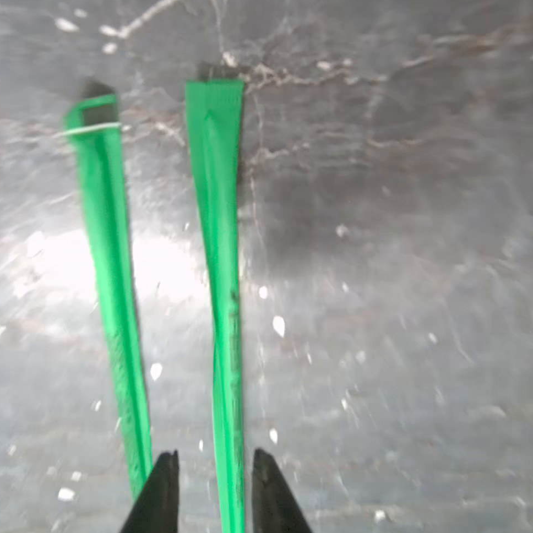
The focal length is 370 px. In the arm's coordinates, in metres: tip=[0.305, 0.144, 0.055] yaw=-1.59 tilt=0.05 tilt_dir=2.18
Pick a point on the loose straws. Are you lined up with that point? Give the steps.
Loose straws: at (223, 299)
Going straight down, the gripper lands at: (227, 346)
Offset right in the picture ≈ -0.001 m
Offset up in the picture ≈ 0.019 m
Picture right, in the arm's axes = (cos(yaw), sin(yaw)) = (cos(-1.59), sin(-1.59)) = (-0.019, -1.000)
Picture up, in the arm's axes = (-sin(yaw), cos(yaw)) = (1.000, -0.019)
Move = offset right × picture right + offset up × picture up = -0.001 × (-0.019, -1.000) + 0.019 × (1.000, -0.019) = (0.019, 0.001) m
Goal = tip + move = (0.305, 0.144) + (0.019, 0.001) = (0.324, 0.145) m
Length of the move = √(0.019² + 0.001²) = 0.019 m
Lined up (within 0.02 m)? 0.019 < 0.02, so yes
